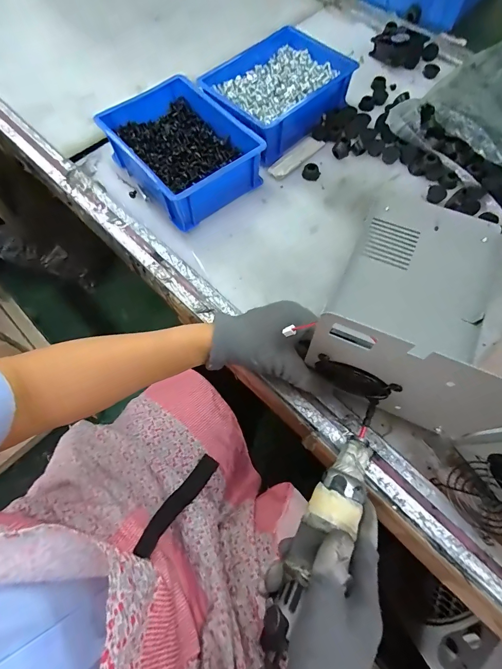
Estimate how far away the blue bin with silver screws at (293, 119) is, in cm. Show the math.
Edge pixels: (197, 82), (357, 63)
Real span ~ 24.3 cm
Apparent span = sqrt((357 - 197)**2 + (82 - 63)**2) = 161 px
Focal length ~ 350 px
Distance from the camera = focal length * real span / apparent span = 350 * 24.3 / 161 = 52.8 cm
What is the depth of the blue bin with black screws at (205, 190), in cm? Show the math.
Edge pixels: (136, 96), (236, 199)
Real span ~ 19.7 cm
Apparent span = sqrt((236 - 136)**2 + (199 - 96)**2) = 144 px
Distance from the camera = focal length * real span / apparent span = 350 * 19.7 / 144 = 47.9 cm
